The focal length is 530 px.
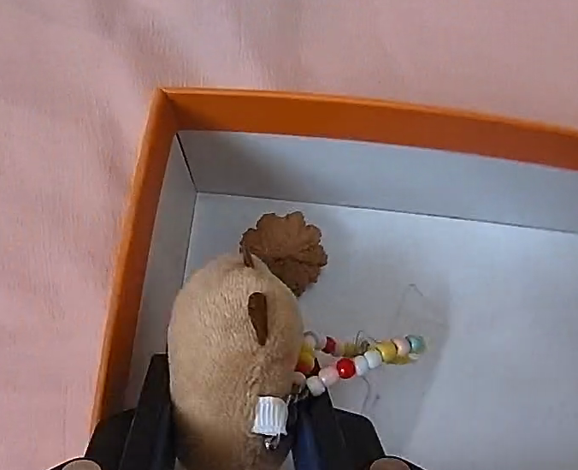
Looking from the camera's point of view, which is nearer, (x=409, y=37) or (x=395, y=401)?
(x=395, y=401)

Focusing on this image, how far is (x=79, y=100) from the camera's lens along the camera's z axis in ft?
0.493

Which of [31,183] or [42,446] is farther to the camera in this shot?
[31,183]

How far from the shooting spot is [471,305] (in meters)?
0.139

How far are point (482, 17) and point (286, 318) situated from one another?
0.143 metres

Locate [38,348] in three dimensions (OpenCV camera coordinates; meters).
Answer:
(-0.066, 0.030, 0.126)

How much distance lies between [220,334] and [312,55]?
0.349 feet

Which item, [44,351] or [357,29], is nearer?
[44,351]

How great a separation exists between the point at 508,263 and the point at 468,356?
3.0cm

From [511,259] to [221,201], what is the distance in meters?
0.084

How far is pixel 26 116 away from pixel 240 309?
10.7 centimetres

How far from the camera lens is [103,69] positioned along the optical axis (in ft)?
0.508

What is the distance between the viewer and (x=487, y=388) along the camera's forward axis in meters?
0.132

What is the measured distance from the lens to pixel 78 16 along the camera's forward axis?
0.161 metres

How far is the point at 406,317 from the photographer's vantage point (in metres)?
0.137

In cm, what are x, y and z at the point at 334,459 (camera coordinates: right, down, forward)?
(0.8, 3.6, 8.0)

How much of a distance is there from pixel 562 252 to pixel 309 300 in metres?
0.079

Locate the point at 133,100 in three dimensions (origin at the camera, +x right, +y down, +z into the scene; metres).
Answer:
(-0.047, -0.041, 0.152)

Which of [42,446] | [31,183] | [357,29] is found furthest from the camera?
[357,29]

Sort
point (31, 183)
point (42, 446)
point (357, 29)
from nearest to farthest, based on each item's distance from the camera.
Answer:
point (42, 446), point (31, 183), point (357, 29)

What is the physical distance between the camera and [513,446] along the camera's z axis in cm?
12.8

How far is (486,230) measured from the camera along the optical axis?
14.5 cm

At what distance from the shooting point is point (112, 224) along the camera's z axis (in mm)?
138
